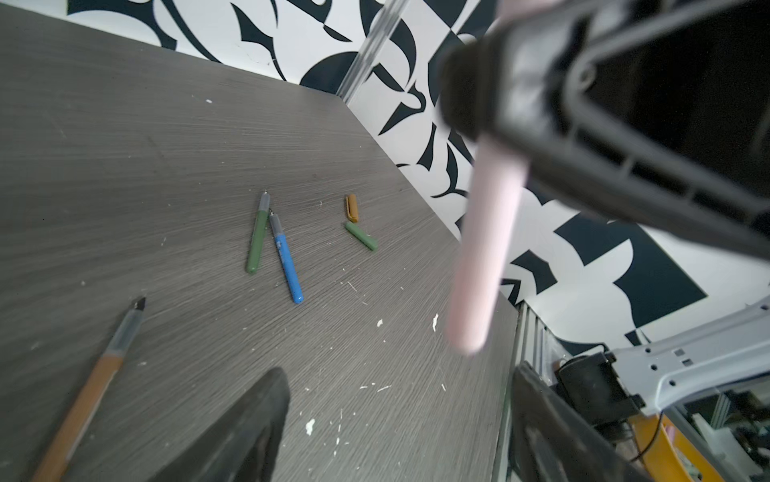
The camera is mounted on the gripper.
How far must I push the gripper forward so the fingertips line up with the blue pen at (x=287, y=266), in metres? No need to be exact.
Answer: Approx. 0.19 m.
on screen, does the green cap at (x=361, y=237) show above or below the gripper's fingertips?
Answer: Above.
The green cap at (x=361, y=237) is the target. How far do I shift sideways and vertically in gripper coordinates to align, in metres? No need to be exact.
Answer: Left 0.05 m, then down 0.11 m.
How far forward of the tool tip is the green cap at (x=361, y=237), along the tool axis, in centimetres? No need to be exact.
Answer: Approx. 32 cm.
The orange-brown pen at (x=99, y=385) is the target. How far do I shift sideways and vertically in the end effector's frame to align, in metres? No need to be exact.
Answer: Left 0.18 m, then down 0.07 m.
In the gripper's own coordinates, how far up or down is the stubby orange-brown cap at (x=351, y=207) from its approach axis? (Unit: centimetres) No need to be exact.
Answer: Down 9 cm.
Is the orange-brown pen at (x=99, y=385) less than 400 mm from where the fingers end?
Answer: Yes.
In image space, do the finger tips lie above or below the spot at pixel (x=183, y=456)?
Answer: Above.
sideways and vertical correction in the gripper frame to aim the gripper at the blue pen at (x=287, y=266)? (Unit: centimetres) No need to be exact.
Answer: Left 12 cm, then down 8 cm.
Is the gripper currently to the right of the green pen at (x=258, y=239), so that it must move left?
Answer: Yes.
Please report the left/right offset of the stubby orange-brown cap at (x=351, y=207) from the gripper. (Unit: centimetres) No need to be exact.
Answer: Left 7 cm.
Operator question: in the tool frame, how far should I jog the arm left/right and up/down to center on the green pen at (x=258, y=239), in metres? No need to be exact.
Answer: Left 0.15 m, then down 0.06 m.
